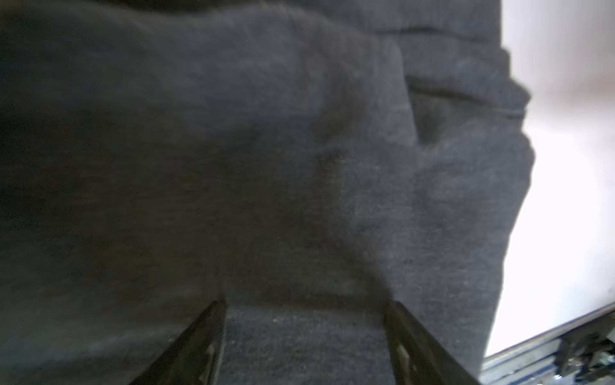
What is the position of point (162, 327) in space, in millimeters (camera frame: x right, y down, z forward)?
(-64, 56, 95)

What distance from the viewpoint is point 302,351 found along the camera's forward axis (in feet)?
0.338

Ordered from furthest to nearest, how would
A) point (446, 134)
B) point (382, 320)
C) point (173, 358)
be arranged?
1. point (382, 320)
2. point (446, 134)
3. point (173, 358)

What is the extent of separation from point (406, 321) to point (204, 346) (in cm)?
7.3

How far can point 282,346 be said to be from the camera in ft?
0.332

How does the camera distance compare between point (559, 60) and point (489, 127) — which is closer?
point (489, 127)

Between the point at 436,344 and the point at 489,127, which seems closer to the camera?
the point at 436,344

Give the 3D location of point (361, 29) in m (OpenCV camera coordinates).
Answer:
(0.020, -0.055, 0.079)

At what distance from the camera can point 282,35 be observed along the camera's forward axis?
75mm

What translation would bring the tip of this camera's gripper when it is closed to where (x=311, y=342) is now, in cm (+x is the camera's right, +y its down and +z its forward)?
(0.3, 1.7, 0.9)

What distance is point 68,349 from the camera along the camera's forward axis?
8.8 cm

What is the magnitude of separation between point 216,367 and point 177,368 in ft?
0.100

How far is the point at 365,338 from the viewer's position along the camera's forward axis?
0.352 feet

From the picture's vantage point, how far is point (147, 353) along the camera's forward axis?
9.5 cm

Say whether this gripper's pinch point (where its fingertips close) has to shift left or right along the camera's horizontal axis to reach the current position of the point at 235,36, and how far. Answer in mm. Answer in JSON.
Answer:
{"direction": "left", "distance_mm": 23}

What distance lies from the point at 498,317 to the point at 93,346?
0.330 meters

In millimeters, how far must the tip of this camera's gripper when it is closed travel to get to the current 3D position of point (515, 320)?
283

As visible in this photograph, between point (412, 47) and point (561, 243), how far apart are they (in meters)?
0.268

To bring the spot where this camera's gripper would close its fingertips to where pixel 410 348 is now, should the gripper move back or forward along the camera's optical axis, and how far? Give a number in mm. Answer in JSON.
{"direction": "back", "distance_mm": 21}

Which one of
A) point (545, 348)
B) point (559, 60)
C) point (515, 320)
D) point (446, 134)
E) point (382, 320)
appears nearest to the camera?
point (446, 134)

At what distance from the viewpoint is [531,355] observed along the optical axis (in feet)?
0.874

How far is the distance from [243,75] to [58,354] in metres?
0.129

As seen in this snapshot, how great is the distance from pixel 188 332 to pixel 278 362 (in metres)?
0.049

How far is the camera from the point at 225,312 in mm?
94

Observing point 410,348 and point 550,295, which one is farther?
point 550,295

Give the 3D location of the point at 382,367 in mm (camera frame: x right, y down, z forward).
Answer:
(38, 84, 109)

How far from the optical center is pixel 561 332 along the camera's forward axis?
26.6 centimetres
